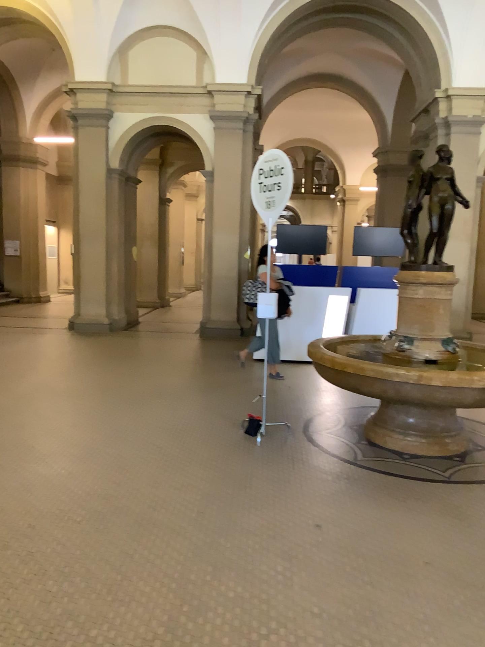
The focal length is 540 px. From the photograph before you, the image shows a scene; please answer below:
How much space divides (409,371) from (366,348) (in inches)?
26.3

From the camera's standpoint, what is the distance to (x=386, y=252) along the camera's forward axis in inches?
190

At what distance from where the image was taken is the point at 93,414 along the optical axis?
197 inches

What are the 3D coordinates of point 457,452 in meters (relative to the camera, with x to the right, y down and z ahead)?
(1.72, 1.08, 4.28)

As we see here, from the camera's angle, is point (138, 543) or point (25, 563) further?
point (138, 543)

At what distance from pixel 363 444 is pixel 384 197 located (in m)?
2.25

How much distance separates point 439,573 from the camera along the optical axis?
8.96 feet

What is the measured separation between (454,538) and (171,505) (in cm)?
169

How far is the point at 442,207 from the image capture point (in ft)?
15.0

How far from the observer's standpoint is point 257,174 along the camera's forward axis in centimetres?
472

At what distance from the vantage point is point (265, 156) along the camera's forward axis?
4641 mm

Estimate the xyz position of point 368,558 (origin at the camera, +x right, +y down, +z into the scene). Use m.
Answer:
(0.67, 1.28, 2.84)

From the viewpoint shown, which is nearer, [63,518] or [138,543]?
[138,543]

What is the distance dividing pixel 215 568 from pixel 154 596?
0.35m

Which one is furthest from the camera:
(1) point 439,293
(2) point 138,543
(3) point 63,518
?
(1) point 439,293

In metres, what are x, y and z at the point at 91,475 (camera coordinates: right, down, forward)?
(-1.05, 1.11, 3.75)

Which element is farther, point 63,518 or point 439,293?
point 439,293

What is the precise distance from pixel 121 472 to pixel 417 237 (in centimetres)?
308

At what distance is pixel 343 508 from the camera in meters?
3.41

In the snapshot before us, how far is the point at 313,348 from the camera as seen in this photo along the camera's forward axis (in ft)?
15.2

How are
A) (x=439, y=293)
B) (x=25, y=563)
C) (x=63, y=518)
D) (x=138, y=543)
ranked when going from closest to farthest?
(x=25, y=563) → (x=138, y=543) → (x=63, y=518) → (x=439, y=293)

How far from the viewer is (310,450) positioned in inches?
172

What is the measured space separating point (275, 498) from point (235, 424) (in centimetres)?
151
